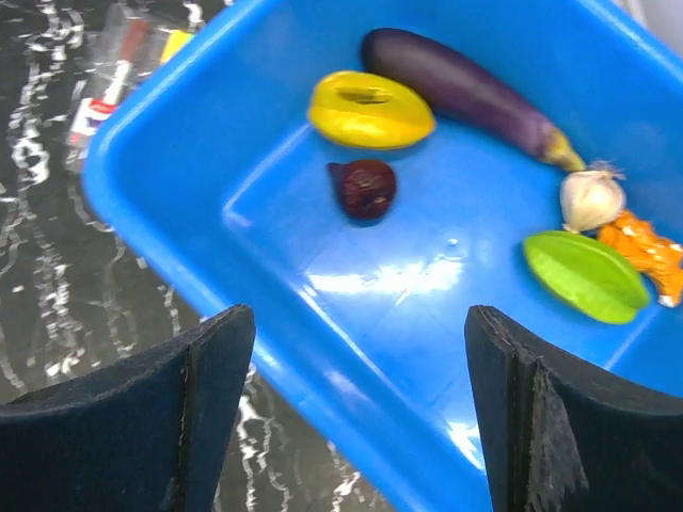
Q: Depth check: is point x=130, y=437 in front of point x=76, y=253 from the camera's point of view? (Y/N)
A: Y
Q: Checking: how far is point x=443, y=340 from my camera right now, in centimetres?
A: The camera is 29.8 cm from point x=443, y=340.
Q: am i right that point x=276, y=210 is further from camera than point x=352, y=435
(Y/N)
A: Y
